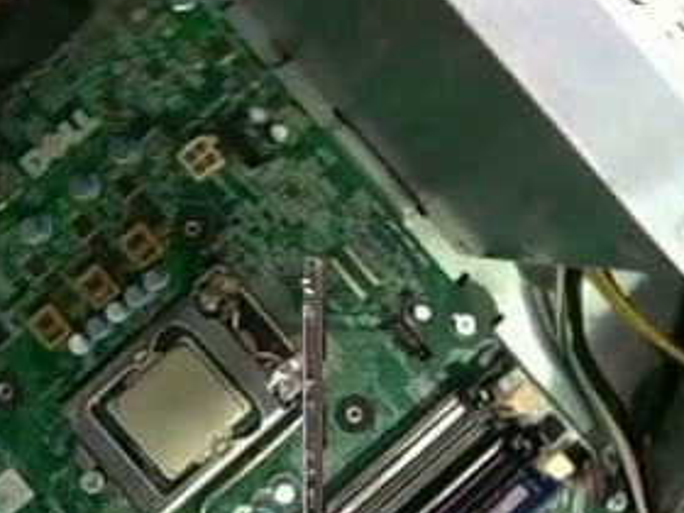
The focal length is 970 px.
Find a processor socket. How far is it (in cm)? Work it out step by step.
Position in the image: (184, 401)
Edges: (109, 473), (271, 325)
Size in pixels = √((271 − 109)² + (473 − 325)²) = 219 px
True size ≈ 6.5 cm
Depth = focal length × true size / size in pixels = 970 × 6.5 / 219 = 28.8 cm
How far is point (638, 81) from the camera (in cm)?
15.8
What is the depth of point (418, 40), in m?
0.19
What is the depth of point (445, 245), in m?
0.31
